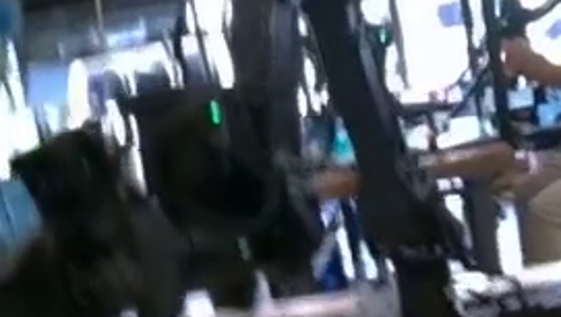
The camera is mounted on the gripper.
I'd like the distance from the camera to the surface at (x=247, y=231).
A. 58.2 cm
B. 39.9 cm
B.
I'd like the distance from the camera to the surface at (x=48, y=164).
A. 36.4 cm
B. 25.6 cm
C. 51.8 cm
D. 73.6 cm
A.
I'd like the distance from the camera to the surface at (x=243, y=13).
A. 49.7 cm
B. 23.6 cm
A.
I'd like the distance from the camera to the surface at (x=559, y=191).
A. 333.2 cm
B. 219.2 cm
B.
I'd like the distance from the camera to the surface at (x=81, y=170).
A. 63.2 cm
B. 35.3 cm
B.
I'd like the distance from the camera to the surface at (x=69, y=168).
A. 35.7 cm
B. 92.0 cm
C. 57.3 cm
A.
